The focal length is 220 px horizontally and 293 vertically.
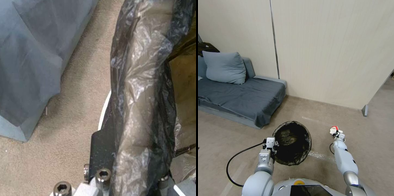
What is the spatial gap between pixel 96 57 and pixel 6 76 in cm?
38.4

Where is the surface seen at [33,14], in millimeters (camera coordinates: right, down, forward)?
(-136, -133, 471)

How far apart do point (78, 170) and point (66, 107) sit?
173 mm

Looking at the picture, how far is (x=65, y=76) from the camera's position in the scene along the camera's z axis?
740 mm

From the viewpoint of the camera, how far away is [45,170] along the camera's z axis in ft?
1.818

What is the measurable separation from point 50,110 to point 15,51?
0.838ft

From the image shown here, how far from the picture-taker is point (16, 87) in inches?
17.90

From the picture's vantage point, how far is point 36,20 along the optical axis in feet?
1.573

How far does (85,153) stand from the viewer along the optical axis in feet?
1.858

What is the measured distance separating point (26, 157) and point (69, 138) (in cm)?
12.2

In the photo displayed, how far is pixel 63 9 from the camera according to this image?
0.582 metres

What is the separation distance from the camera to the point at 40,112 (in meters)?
0.639

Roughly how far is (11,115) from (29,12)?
0.168 m

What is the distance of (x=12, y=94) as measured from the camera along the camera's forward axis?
0.453 metres

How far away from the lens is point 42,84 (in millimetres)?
486

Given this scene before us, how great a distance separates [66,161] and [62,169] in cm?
2.0

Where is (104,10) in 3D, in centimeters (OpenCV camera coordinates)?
(2.9, -27.3, 92.1)

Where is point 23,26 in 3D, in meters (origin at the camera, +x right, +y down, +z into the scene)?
(-0.148, -0.105, 0.438)
